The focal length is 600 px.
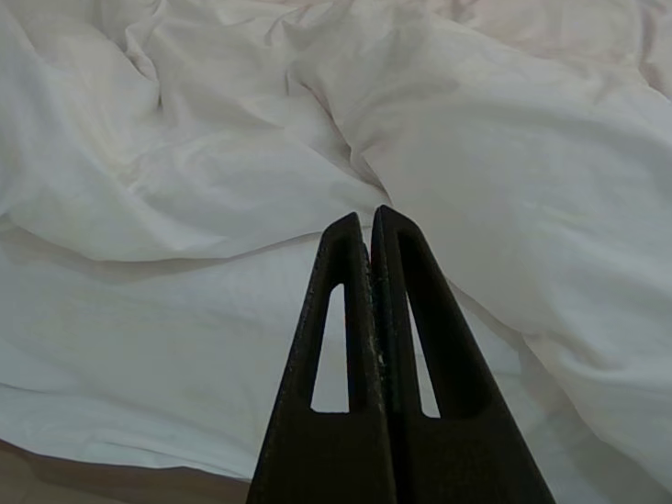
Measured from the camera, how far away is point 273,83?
0.556 m

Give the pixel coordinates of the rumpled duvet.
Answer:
(240,85)

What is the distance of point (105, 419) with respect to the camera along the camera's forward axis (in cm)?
65.8

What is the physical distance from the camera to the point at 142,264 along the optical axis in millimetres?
533

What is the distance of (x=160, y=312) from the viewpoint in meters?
0.556

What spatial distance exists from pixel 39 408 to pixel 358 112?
19.14 inches

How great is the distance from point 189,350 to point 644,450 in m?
0.392

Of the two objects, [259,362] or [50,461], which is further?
[50,461]

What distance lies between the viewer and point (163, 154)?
1.625 feet

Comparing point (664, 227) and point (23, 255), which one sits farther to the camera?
point (23, 255)

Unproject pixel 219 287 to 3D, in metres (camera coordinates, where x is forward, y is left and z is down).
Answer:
(0.531, 0.104, 0.032)

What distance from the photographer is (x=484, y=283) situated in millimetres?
470

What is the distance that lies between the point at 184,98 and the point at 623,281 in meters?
0.390

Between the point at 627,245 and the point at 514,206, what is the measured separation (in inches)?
3.22

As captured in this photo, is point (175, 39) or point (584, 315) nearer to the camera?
point (584, 315)

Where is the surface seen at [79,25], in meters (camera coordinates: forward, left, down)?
(0.573, 0.249, -0.220)

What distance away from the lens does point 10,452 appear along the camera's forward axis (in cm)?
97.0

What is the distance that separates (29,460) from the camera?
95.8 cm
